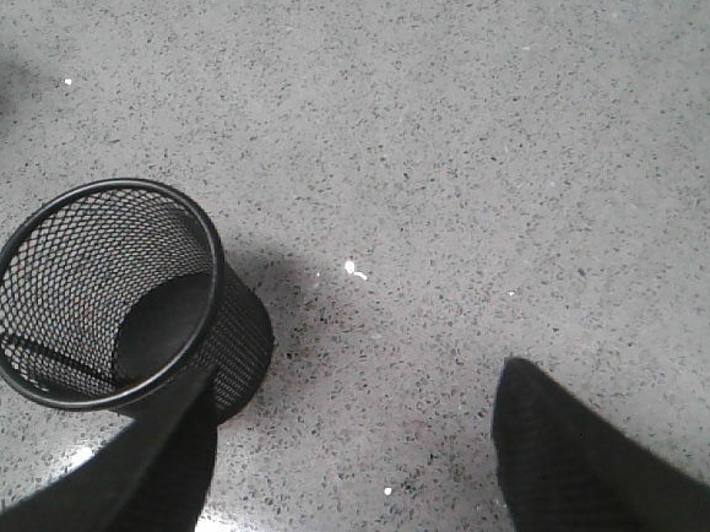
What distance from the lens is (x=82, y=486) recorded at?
7.6 centimetres

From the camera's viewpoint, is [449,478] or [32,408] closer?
[449,478]

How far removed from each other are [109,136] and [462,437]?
0.266 meters

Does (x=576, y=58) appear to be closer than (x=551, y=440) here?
No

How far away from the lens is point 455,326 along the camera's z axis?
0.300 meters

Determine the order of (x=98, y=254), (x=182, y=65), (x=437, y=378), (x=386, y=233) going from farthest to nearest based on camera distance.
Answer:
(x=182, y=65)
(x=386, y=233)
(x=437, y=378)
(x=98, y=254)

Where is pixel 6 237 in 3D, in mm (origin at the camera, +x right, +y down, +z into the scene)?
(-197, -16, 344)

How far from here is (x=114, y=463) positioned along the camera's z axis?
3.21 inches

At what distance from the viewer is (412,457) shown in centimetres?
27.9

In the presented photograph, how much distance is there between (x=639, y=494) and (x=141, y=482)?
0.060 meters

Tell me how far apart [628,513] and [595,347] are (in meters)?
0.239

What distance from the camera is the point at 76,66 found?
0.389 meters

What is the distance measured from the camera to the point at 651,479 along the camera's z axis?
74 mm

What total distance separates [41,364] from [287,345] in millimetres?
111

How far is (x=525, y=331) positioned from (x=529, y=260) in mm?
38

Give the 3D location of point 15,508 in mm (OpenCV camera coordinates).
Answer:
(-40, 28, 72)

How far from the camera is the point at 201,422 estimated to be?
101mm

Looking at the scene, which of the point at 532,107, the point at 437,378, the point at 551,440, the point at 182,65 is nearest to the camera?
the point at 551,440

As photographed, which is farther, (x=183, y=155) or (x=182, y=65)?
(x=182, y=65)

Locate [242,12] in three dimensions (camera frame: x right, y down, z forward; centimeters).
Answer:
(-7.5, -16.8, 39.5)

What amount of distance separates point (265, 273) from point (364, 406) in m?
0.087

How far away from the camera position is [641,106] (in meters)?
0.338

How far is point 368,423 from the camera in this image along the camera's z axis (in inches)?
11.28
